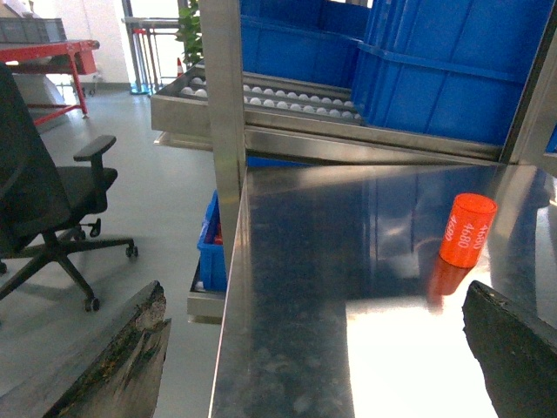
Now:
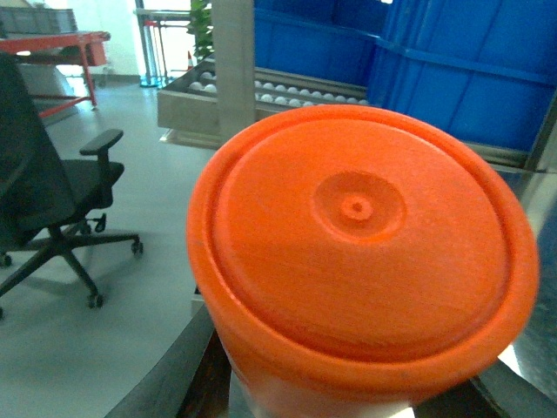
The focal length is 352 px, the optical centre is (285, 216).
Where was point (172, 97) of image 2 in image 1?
[165, 101]
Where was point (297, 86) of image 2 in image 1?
[284, 89]
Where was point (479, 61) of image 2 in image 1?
[452, 62]
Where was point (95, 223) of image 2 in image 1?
[90, 228]
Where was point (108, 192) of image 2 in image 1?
[102, 197]
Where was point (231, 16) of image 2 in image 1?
[219, 24]
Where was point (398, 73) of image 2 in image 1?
[378, 75]
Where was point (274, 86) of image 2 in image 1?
[262, 90]
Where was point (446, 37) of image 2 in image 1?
[422, 40]
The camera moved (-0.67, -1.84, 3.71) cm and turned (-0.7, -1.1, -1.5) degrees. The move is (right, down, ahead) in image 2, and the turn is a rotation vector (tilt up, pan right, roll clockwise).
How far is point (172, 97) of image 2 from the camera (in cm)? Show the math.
In image 1: (165, 101)
Lens distortion: small
Without the rotation = (165, 101) rotated by (0.7, 1.1, 1.5) degrees = (175, 94)
Shift in x = 175 − 172 = 3 px, too small to triangulate
Depth ≈ 66.6 cm
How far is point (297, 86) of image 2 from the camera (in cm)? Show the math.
In image 1: (284, 89)
Lens distortion: small
Without the rotation = (284, 89) rotated by (0.7, 1.1, 1.5) degrees = (294, 84)
Shift in x = 294 − 297 = -3 px, too small to triangulate
Depth ≈ 105.8 cm
